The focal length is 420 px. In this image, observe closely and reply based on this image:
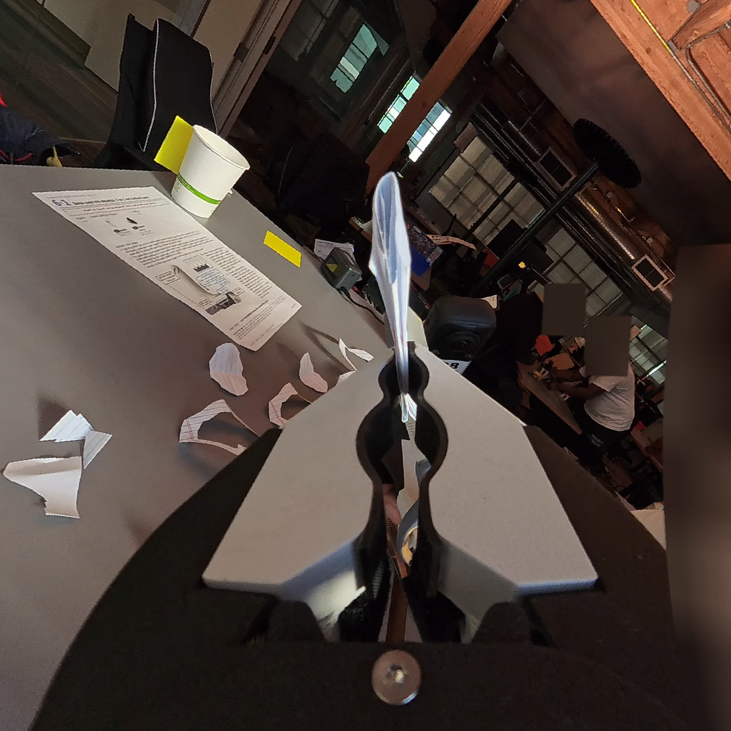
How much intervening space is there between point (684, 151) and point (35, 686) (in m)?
4.79

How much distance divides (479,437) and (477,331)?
0.20m

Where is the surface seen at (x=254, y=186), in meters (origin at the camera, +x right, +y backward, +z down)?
(-0.967, -4.017, -1.609)

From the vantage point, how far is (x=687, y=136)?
338.1cm

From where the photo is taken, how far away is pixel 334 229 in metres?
3.38

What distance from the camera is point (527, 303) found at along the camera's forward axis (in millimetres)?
3296

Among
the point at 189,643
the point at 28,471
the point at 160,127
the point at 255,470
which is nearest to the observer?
the point at 189,643

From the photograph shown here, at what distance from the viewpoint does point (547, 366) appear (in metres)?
4.05

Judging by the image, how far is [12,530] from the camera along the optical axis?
0.856 feet

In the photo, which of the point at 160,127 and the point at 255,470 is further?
the point at 160,127

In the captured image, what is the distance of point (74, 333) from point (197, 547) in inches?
15.58

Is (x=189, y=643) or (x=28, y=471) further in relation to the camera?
(x=28, y=471)

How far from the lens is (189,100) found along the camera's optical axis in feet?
5.94

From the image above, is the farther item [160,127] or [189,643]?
[160,127]

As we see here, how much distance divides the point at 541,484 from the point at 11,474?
0.33 metres

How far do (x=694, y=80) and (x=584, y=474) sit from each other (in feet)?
15.28

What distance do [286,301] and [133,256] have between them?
0.23m

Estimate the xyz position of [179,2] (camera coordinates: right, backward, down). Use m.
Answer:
(-1.096, -2.797, -2.191)

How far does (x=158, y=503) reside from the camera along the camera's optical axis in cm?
32.4

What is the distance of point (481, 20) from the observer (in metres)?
3.39

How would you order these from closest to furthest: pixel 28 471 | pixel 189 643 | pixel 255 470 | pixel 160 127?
pixel 189 643 → pixel 255 470 → pixel 28 471 → pixel 160 127

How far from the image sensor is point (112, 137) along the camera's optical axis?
1651 millimetres

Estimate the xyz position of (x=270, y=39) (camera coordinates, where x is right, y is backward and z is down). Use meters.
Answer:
(-0.740, -3.687, -2.664)
